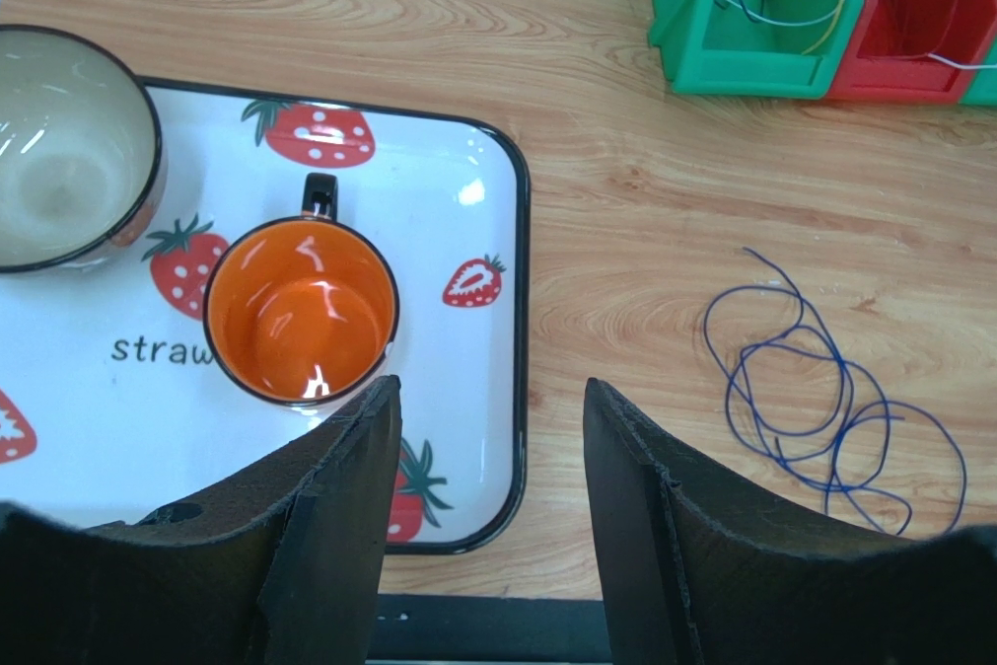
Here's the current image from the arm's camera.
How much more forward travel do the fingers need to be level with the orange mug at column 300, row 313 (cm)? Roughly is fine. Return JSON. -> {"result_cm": 15}
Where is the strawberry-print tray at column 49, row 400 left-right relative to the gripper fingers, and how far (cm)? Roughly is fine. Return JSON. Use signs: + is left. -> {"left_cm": 24}
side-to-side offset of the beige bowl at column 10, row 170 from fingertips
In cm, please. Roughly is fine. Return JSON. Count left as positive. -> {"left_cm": 26}
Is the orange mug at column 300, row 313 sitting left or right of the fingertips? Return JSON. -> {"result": "left"}
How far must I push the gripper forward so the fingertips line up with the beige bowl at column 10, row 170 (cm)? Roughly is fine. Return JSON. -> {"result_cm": 20}
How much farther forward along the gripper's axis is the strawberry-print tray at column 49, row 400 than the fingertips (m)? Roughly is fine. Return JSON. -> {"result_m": 0.10}
